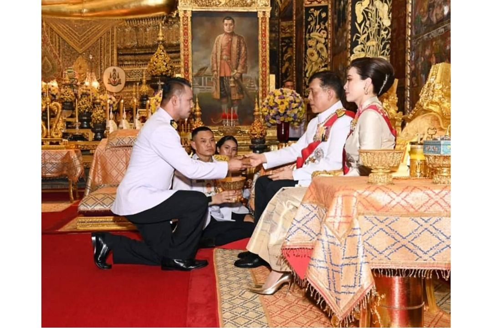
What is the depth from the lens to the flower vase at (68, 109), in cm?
1003.9
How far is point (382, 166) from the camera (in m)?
2.15
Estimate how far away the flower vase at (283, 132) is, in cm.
579.7
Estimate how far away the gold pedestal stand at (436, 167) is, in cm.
211.7
